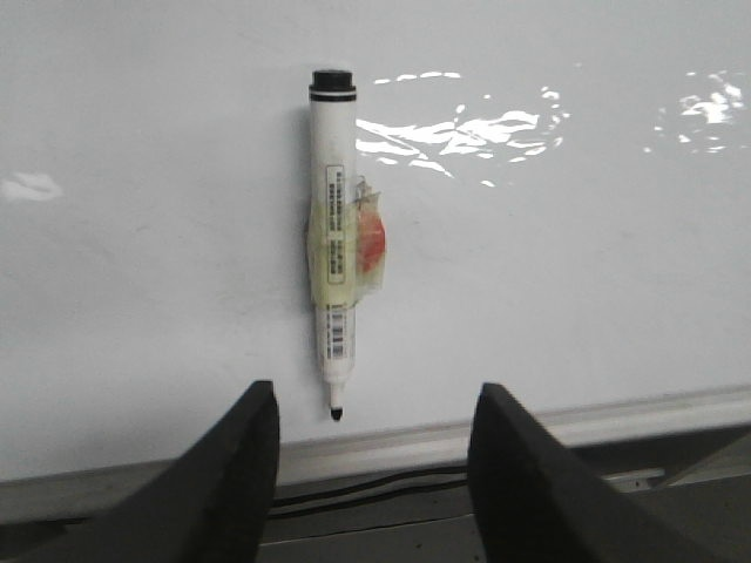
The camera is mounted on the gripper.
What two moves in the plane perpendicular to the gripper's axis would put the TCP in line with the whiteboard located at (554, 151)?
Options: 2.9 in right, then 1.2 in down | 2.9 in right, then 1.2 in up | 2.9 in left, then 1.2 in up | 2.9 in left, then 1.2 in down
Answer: 2.9 in right, then 1.2 in up
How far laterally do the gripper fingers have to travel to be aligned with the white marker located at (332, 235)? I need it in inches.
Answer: 0.5 in left
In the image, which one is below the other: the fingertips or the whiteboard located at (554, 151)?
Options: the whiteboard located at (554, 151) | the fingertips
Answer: the fingertips
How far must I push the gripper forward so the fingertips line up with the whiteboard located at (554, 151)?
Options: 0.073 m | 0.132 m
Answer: 0.132 m
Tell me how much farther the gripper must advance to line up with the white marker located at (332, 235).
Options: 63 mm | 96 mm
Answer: 96 mm
